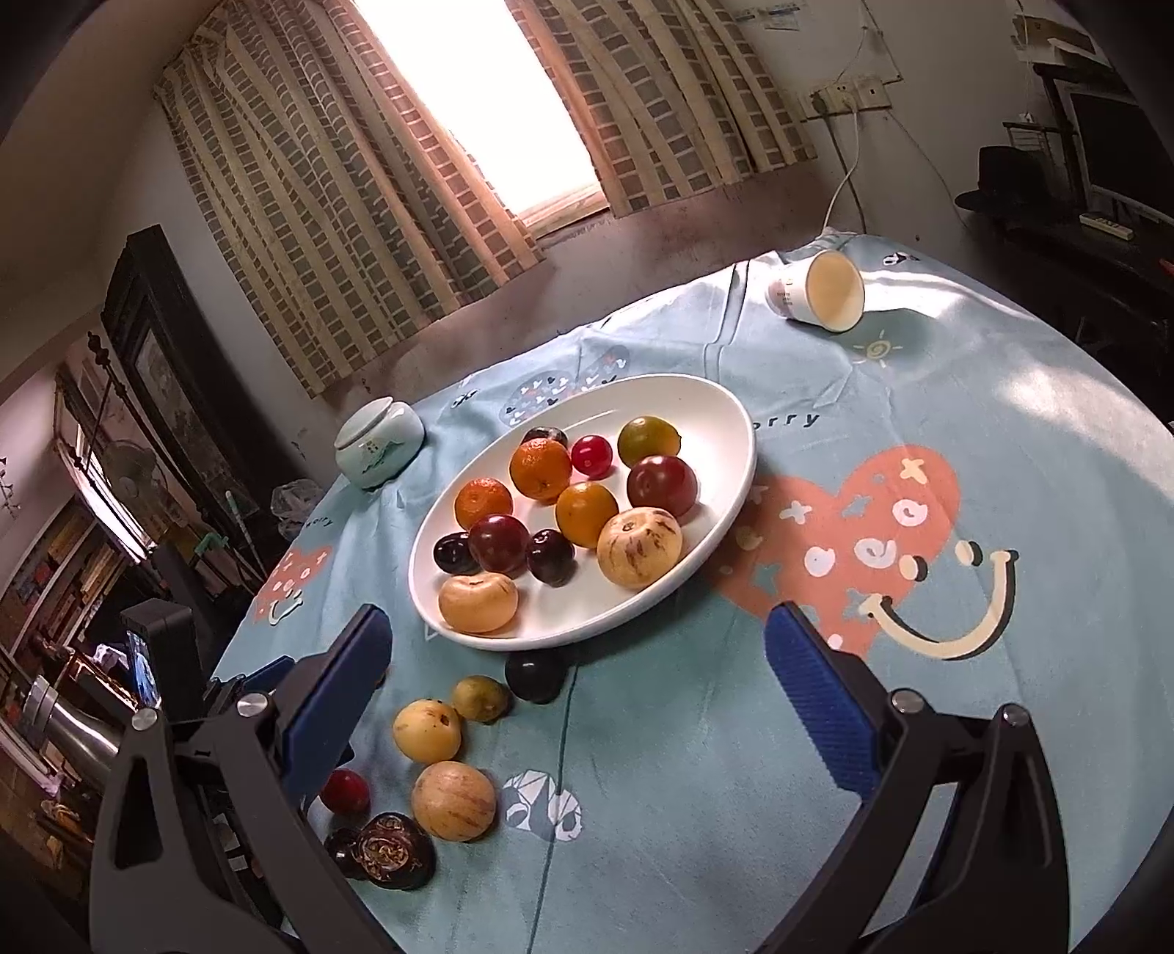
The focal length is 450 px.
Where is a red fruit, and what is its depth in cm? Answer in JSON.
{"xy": [344, 793], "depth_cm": 18.5}
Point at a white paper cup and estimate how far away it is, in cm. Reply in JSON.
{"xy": [821, 289], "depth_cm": 31.8}
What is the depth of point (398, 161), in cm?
80.3
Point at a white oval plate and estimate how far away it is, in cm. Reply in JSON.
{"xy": [711, 419], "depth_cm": 30.4}
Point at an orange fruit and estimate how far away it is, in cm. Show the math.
Position in the image: (540, 465)
Endpoints: (531, 497), (550, 439)
Size in pixels = √((550 − 531)² + (497 − 439)²) = 61 px
Real size ≈ 4.5 cm
Distance from the camera = focal length × real size ÷ size in pixels = 450 × 4.5 ÷ 61 = 33.2 cm
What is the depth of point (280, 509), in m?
1.076
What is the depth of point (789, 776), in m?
0.131
